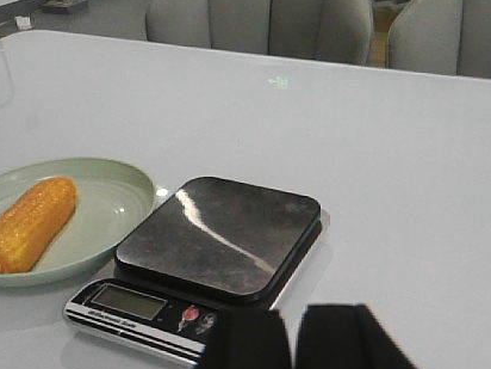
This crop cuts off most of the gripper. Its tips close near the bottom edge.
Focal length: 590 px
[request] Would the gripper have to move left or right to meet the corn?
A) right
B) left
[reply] B) left
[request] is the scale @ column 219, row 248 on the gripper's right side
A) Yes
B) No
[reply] B) No
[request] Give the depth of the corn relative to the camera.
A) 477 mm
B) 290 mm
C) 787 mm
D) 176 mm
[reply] A) 477 mm
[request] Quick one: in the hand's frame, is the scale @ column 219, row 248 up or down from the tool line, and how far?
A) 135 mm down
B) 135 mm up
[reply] A) 135 mm down
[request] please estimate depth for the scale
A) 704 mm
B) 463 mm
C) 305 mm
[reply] B) 463 mm
